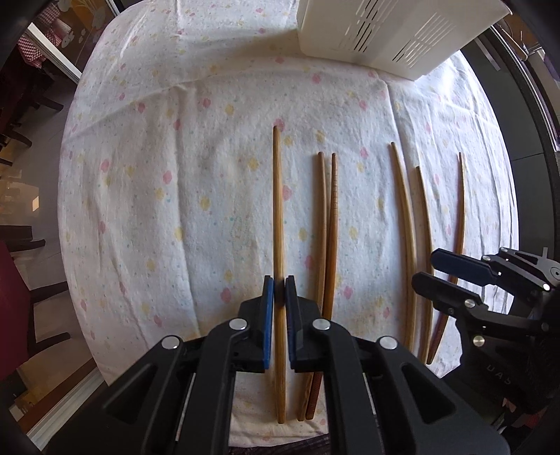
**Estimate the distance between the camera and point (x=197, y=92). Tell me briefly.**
13.4 centimetres or so.

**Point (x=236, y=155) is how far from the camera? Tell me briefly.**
Somewhere near 13.8 centimetres.

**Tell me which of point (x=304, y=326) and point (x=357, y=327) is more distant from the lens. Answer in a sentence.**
That would be point (x=357, y=327).

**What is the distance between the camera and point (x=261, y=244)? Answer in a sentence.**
Point (x=261, y=244) sits about 14.0 centimetres away.

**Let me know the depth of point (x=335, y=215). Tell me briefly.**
Somewhere near 14.2 centimetres.

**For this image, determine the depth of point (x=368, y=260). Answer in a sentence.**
Its depth is about 14.8 centimetres.

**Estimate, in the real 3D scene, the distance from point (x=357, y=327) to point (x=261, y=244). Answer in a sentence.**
My estimate is 9.9 centimetres.

